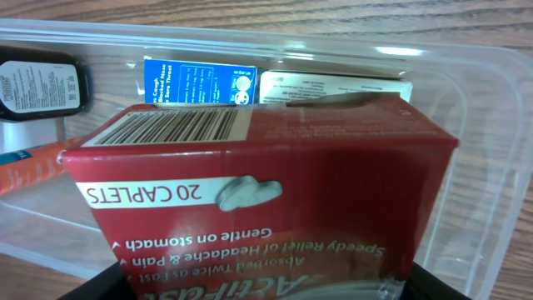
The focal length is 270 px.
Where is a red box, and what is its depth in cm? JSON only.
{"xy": [260, 202], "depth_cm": 5.5}
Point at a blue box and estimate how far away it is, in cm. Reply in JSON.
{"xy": [180, 82], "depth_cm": 17.9}
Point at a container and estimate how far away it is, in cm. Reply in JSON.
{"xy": [472, 91], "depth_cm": 16.9}
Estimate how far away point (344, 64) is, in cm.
18.4
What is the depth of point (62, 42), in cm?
23.7
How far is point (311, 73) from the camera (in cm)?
14.6
